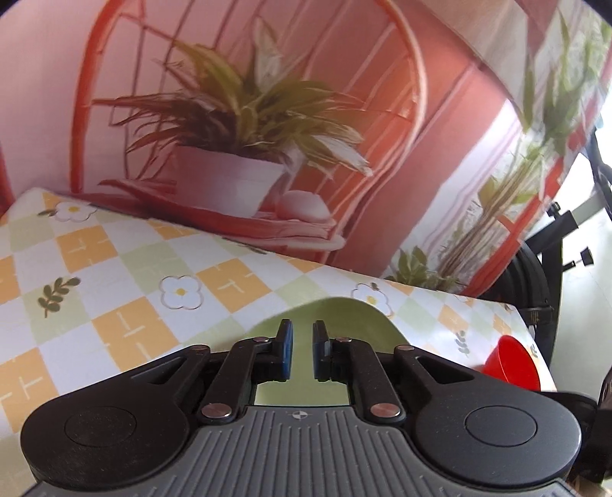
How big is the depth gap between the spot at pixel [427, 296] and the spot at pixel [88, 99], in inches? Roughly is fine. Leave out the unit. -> 8
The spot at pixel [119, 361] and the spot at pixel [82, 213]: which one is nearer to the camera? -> spot at pixel [119, 361]
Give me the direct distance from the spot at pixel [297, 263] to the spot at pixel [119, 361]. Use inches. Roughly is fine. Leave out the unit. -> 9
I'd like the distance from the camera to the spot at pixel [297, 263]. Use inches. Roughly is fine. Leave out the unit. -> 14
